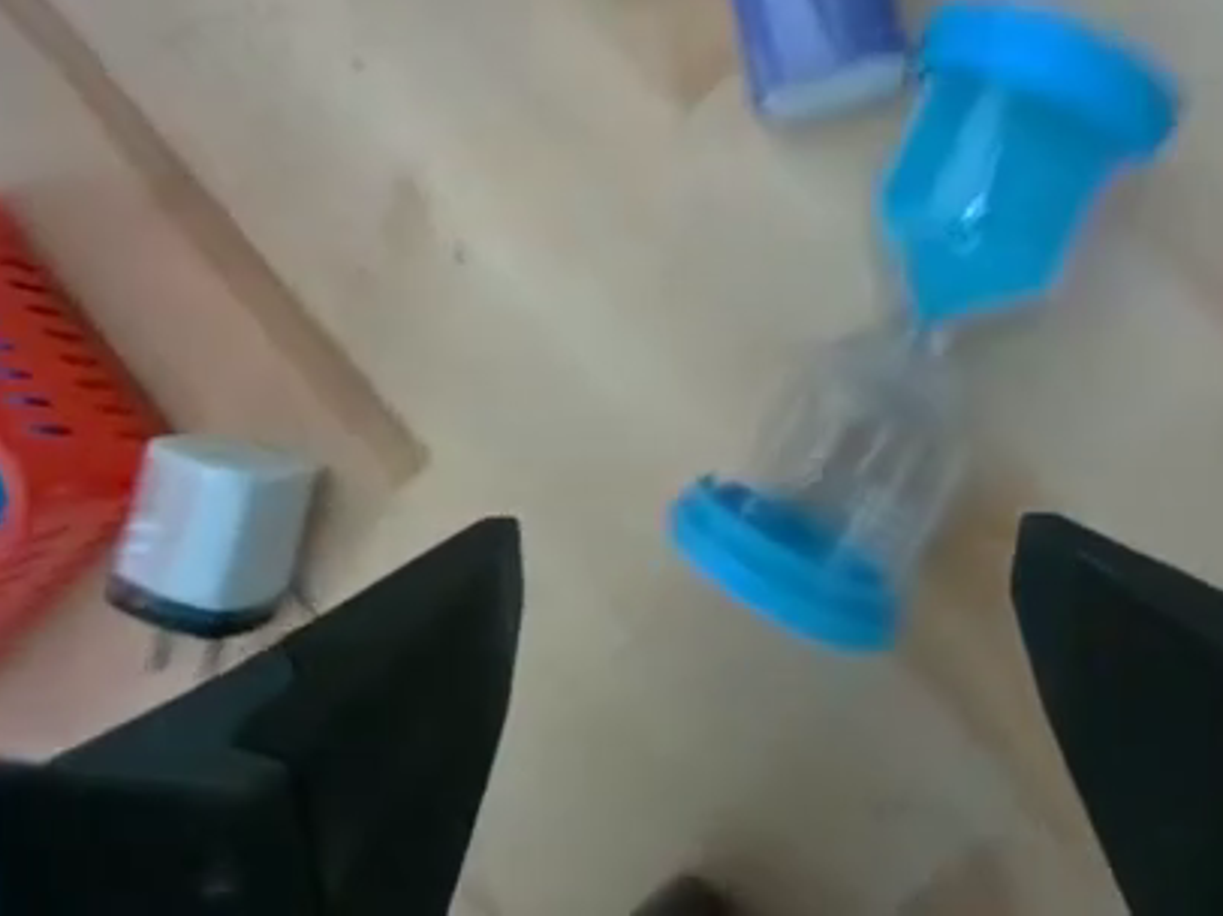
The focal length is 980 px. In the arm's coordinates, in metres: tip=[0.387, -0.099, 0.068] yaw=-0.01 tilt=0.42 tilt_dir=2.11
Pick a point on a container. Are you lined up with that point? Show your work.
Container: at (1049, 106)
Going straight down, the gripper lands at: (838, 483)
Gap right in the image: about 0.034 m
Gap up in the image: about 0.060 m
Image right, in the arm's axes = (cos(yaw), sin(yaw)) = (cos(-0.01), sin(-0.01)) = (1.000, -0.010)
Image up, in the arm's axes = (-sin(yaw), cos(yaw)) = (0.010, 1.000)
Move = gap right * image right + gap up * image up = 0.034 * (1.000, -0.010) + 0.060 * (0.010, 1.000) = (0.035, 0.060) m
Goal = tip + move = (0.387, -0.099) + (0.035, 0.060) = (0.422, -0.039) m
Distance to move = sqrt(0.035^2 + 0.060^2) = 0.069 m
Lined up (within 0.02 m)? 0.069 >= 0.02, so no
